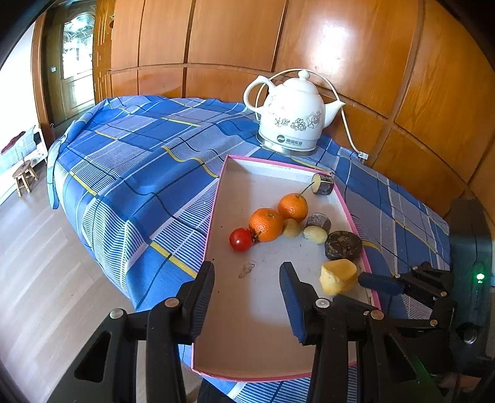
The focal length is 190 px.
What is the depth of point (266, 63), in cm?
45.0
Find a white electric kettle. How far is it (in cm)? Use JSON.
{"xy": [294, 113], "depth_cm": 33.8}
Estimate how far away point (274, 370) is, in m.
0.127
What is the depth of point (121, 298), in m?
0.600
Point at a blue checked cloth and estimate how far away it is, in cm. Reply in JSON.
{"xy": [135, 171], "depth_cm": 26.9}
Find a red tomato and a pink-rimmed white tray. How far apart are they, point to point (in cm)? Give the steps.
Red tomato: pixel (241, 240), depth: about 19.9 cm
Pink-rimmed white tray: pixel (246, 340), depth: about 14.6 cm
Difference across the image: about 8.8 cm
Depth difference = 19.9 - 14.6 = 5.3 cm
Distance = sqrt(difference across the image^2 + depth difference^2) = sqrt(8.8^2 + 5.3^2) = 10.3 cm
